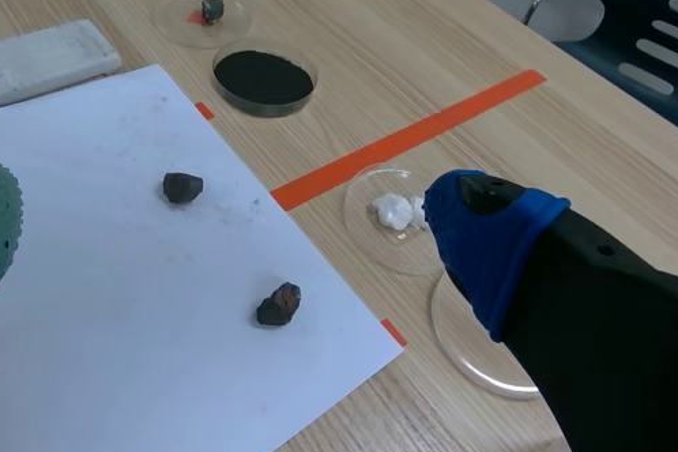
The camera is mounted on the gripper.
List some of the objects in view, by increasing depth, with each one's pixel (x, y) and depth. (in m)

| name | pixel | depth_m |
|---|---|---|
| dark rock | [279, 308] | 0.302 |
| clear petri dish | [462, 338] | 0.325 |
| dark rock | [180, 188] | 0.347 |
| clear petri dish | [410, 251] | 0.360 |
| white cotton ball | [394, 211] | 0.367 |
| white cotton ball | [418, 219] | 0.370 |
| clear petri dish | [257, 76] | 0.450 |

